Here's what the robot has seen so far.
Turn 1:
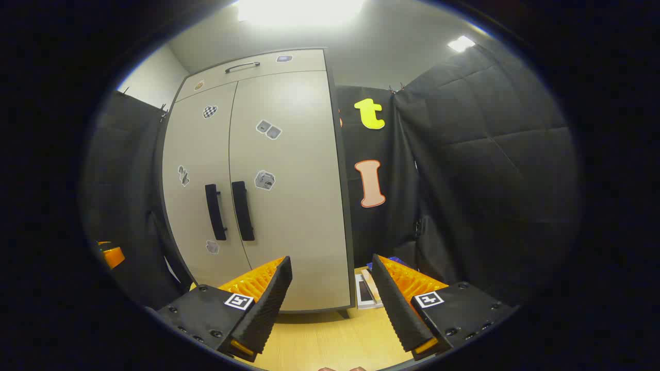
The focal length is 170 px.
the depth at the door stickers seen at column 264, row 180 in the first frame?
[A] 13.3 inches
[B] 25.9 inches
A
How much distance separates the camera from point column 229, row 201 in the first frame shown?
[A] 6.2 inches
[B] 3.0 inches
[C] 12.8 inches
C
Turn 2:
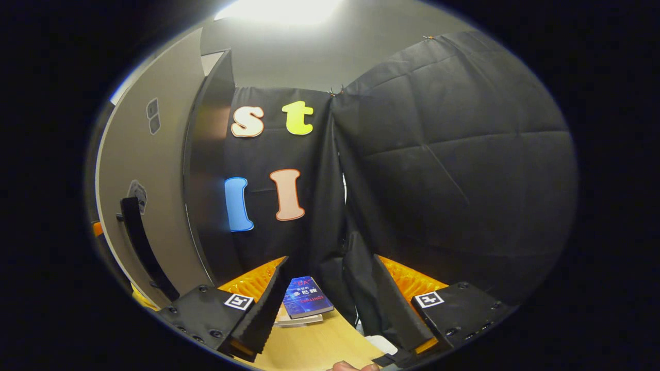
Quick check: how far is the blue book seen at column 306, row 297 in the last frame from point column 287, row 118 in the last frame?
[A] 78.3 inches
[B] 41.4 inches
B
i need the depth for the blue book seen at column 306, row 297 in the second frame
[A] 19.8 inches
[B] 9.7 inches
A
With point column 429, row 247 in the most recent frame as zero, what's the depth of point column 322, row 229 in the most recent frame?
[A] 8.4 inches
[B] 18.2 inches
B
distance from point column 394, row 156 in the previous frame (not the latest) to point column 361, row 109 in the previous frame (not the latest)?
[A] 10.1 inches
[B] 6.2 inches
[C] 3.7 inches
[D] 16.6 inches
D
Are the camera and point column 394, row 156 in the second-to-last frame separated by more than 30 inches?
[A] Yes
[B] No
A
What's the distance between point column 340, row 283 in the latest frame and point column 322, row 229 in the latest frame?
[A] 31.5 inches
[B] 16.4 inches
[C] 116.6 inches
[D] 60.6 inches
B
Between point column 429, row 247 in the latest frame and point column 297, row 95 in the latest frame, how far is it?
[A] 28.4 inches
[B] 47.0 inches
B
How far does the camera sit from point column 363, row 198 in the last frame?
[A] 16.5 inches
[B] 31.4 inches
B
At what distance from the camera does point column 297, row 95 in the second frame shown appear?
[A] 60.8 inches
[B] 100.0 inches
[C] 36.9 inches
C
